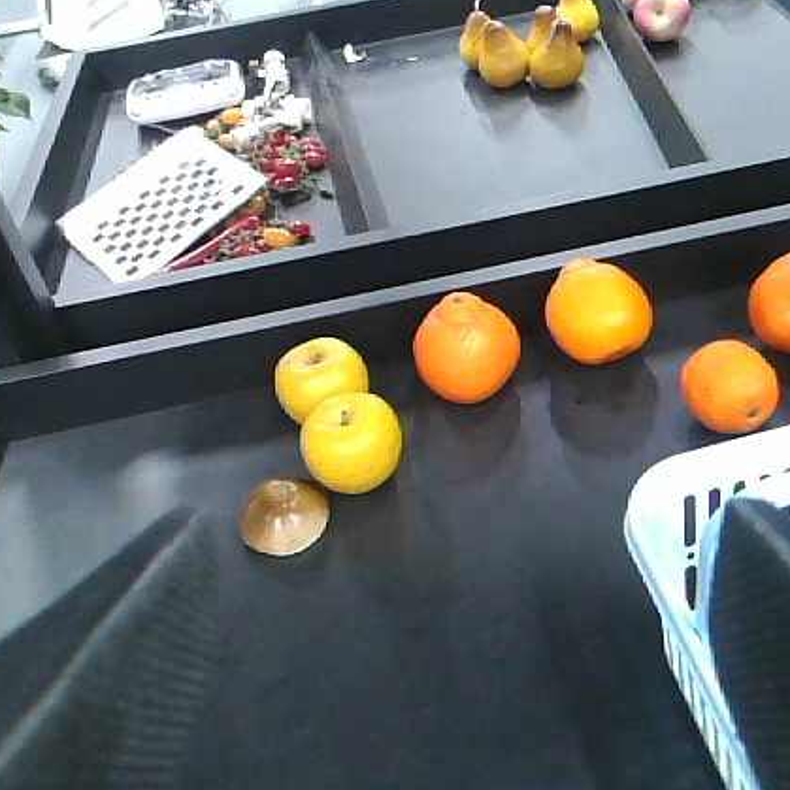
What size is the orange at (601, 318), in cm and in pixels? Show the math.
Physical size ≈ 9.2 cm
Endpoints: (558, 275), (633, 349)
Apparent size = √((633 - 558)² + (349 - 275)²) = 105 px
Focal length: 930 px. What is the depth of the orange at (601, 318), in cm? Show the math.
Depth = focal length × physical size / apparent size = 930 × 9.2 / 105 = 81.5 cm
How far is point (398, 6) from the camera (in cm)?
145.9
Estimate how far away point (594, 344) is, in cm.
79.6
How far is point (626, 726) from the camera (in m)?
0.585
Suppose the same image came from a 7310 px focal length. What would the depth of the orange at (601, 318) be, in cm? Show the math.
Depth = focal length × physical size / apparent size = 7310 × 9.2 / 105 = 640.5 cm
